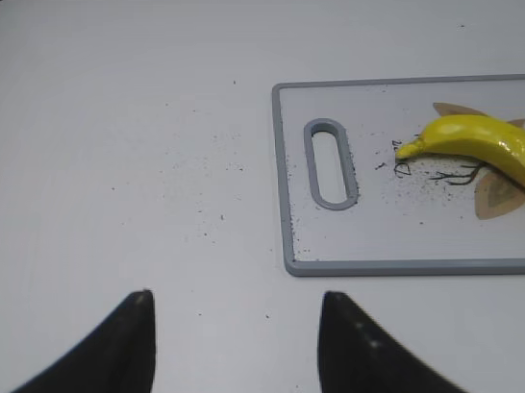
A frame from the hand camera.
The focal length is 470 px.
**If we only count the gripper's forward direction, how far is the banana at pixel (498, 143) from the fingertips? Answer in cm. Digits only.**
29.4

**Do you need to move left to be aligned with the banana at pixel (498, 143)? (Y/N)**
N

